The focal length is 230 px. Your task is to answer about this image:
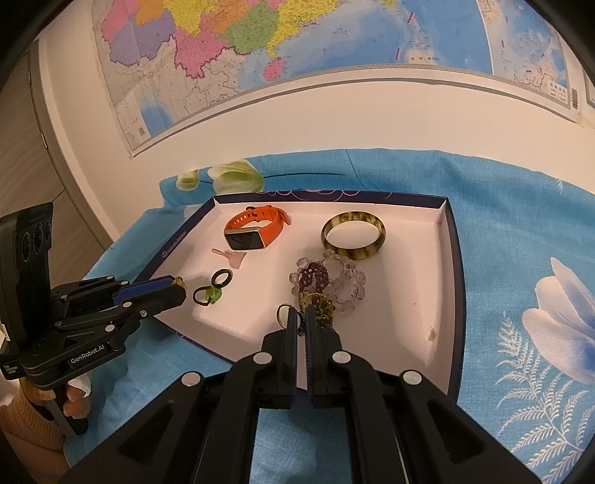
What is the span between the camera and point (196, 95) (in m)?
0.29

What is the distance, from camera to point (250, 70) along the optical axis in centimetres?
23.5

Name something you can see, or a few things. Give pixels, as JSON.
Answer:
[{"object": "cord", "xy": [302, 330]}]

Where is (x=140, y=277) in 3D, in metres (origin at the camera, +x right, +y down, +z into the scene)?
(-0.181, 0.023, 0.214)

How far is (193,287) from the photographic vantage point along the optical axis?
0.722 ft

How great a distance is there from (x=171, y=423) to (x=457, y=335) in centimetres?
13.9

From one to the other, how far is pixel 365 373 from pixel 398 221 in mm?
177

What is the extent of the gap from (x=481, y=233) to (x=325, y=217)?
16.6 cm

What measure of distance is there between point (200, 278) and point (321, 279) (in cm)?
13.4

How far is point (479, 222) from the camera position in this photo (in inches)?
7.06

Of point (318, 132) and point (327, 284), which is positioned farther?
point (318, 132)

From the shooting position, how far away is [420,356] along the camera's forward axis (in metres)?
0.12

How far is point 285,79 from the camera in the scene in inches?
9.18

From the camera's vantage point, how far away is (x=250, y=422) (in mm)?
51

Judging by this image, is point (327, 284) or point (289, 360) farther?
point (327, 284)

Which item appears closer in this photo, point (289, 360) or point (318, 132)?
point (289, 360)

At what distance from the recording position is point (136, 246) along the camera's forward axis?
33.3 cm

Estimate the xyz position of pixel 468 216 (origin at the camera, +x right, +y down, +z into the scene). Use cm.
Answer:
(18.0, -4.4, 19.2)
